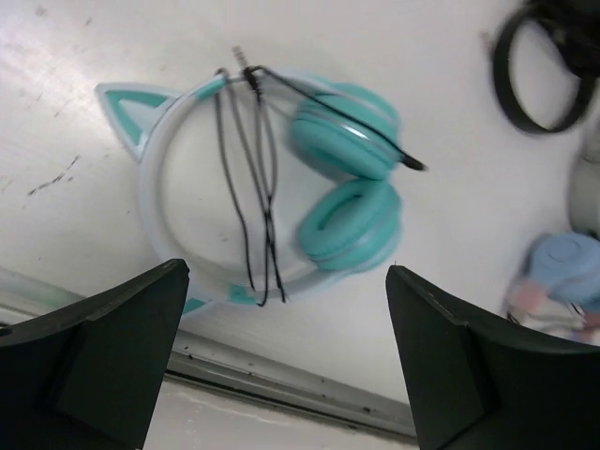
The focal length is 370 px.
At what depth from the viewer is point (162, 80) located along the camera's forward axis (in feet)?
0.861

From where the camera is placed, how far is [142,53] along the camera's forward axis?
0.834 ft

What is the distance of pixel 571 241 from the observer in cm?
43.3

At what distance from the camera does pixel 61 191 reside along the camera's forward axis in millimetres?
249

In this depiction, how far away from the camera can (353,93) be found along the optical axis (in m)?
0.258

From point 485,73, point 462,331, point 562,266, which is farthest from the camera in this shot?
point 562,266

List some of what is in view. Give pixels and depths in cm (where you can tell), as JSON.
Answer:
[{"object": "cable", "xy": [269, 217]}, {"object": "headphones", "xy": [346, 225], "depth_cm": 26.7}]

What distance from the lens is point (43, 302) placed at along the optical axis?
26.6 cm

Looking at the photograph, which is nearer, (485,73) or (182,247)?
(182,247)

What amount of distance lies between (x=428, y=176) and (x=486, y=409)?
13.14 inches

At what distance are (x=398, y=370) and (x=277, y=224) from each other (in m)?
0.227

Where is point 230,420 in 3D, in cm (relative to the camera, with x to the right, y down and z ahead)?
(-6.2, 17.2, 32.7)

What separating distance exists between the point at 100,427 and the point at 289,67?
27.9cm

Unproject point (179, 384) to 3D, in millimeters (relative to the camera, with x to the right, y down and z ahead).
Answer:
(-100, 130, 305)

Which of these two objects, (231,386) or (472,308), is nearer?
(472,308)

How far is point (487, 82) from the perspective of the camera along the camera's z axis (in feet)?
1.276

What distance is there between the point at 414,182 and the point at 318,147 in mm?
146

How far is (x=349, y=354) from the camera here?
1.236ft
